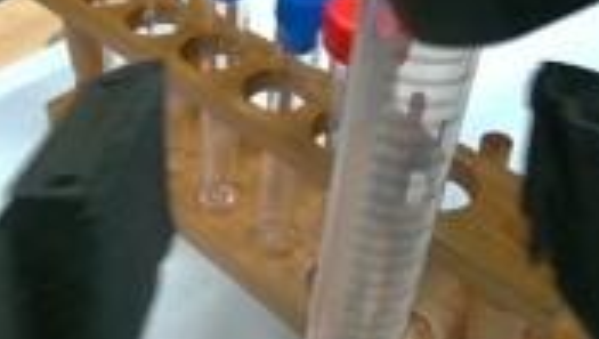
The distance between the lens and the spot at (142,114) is 9 cm.
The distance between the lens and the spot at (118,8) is 27 cm.
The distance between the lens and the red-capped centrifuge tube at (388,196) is 10 cm.
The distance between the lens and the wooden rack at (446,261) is 19 cm.
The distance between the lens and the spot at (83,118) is 9 cm.
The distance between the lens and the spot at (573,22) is 41 cm.
